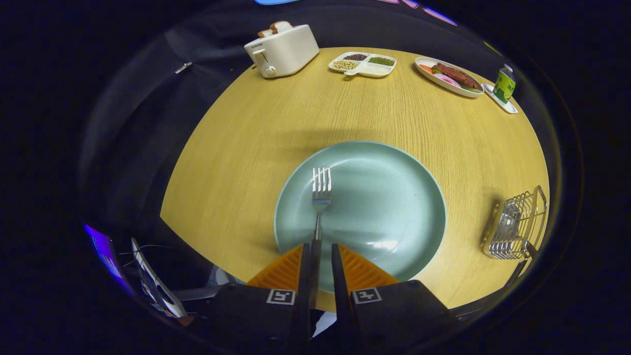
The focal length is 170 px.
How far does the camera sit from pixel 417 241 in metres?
0.157

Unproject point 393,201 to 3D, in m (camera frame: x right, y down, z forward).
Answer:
(0.097, 0.033, 0.190)

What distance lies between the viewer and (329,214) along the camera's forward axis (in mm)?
207

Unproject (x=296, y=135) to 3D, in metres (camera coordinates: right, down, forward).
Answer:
(-0.034, -0.085, 0.284)

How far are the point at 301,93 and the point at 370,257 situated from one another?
38.6 centimetres

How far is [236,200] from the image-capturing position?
265 millimetres

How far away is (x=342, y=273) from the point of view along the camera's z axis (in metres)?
0.092

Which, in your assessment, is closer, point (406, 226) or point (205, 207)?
point (406, 226)

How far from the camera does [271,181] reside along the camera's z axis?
0.851ft

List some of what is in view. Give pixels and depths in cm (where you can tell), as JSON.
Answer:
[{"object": "wire cutlery holder", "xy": [517, 224]}, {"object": "pale green plate", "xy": [398, 196], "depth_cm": 19.0}, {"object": "round wooden table", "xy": [256, 145], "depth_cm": 30.2}, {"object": "white toaster", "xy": [282, 48]}, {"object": "oval food plate", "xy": [449, 76]}, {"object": "metal fork", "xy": [321, 189], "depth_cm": 21.9}]

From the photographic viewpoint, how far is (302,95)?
1.093 feet

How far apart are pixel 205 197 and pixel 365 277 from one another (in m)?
0.337

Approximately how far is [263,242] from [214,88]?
0.963 meters

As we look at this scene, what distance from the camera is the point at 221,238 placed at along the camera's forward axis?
24.5cm

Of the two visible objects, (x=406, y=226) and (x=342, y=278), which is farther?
(x=406, y=226)

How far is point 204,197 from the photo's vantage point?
0.960 ft

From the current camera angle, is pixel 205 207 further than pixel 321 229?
Yes

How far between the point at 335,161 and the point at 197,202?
0.310 meters
